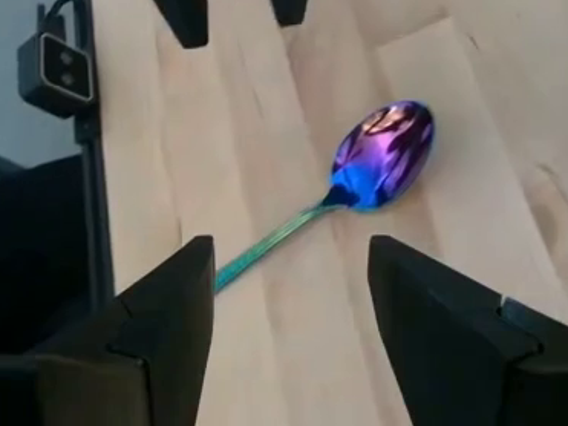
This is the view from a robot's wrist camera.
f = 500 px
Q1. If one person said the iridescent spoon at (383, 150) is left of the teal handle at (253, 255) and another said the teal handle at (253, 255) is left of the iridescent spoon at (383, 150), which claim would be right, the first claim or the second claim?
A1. the second claim

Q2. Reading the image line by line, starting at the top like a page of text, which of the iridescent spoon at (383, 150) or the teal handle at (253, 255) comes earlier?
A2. the iridescent spoon

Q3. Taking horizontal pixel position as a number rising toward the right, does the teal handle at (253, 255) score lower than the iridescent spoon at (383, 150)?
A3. yes

